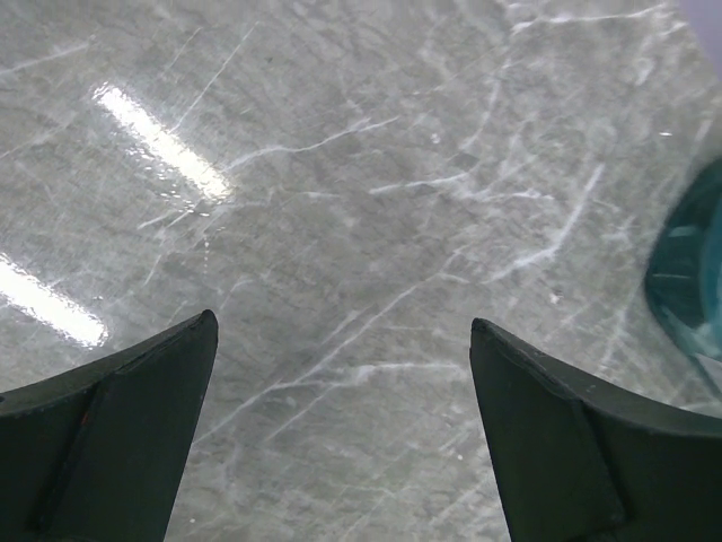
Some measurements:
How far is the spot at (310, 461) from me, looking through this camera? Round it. Approximately 12 inches.
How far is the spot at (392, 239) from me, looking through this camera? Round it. Approximately 13 inches.
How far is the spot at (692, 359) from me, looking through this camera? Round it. Approximately 18 inches.
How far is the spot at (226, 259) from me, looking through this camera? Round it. Approximately 11 inches.
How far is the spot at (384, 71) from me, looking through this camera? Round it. Approximately 12 inches.
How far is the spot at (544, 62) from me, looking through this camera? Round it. Approximately 14 inches.
